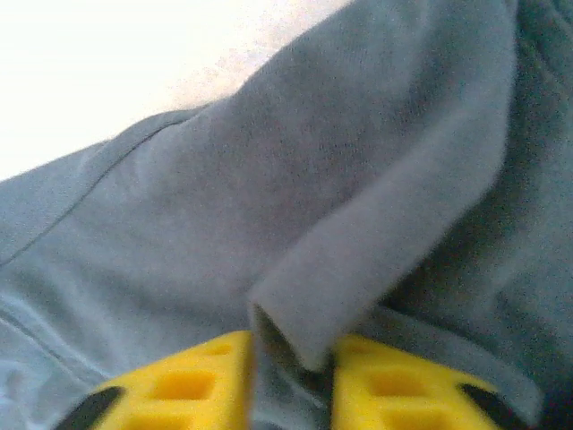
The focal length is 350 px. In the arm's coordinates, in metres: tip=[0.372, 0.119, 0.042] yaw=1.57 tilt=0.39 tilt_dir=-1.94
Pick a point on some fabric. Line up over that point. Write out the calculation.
Fabric: pixel (374, 192)
Where the gripper would land: (288, 347)
Gap right in the picture ≈ 0.018 m
Gap up in the picture ≈ 0.040 m
Picture right, in the arm's axes = (cos(yaw), sin(yaw)) = (cos(1.57), sin(1.57)) = (0.001, 1.000)
Picture up, in the arm's axes = (-sin(yaw), cos(yaw)) = (-1.000, 0.001)
Move = gap right * picture right + gap up * picture up = 0.018 * (0.001, 1.000) + 0.040 * (-1.000, 0.001) = (-0.040, 0.018) m
Target = tip + move = (0.372, 0.119) + (-0.040, 0.018) = (0.332, 0.137) m
Length of the move = sqrt((-0.040)^2 + 0.018^2) = 0.044 m
Already lined up (within 0.02 m)? 0.044 >= 0.02, so no
